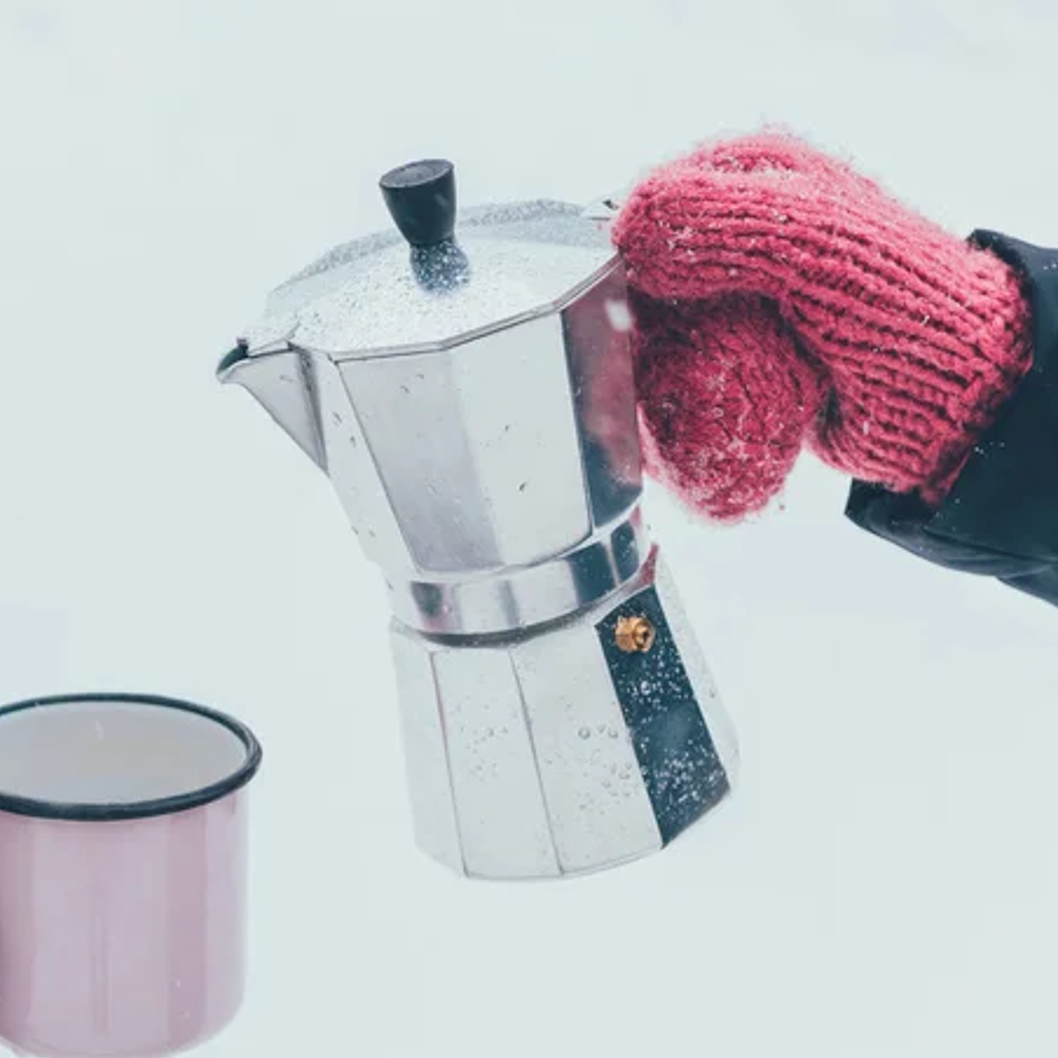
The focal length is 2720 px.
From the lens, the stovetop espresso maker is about 67.4 cm away.
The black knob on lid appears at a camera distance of 66.4 cm.
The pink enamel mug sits 71.1 cm from the camera.
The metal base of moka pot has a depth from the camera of 70.2 cm.
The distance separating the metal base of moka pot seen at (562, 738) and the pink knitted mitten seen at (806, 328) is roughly 12.1 cm.
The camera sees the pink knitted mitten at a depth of 68.7 cm.
